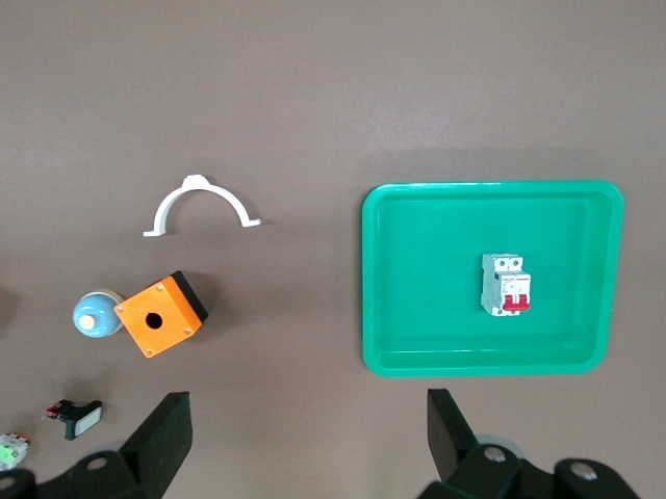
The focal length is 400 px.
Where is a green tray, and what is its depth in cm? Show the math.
Location: (417, 352)
Opposite edges: (361, 281), (615, 277)
Apparent size = √((615 - 361)² + (281 - 277)²) = 254 px
Actual size ≈ 33.3 cm
Distance = focal length × actual size / apparent size = 400 × 33.3 / 254 = 52.4 cm
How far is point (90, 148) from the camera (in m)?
0.518
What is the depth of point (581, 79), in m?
0.500
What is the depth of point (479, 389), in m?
0.585
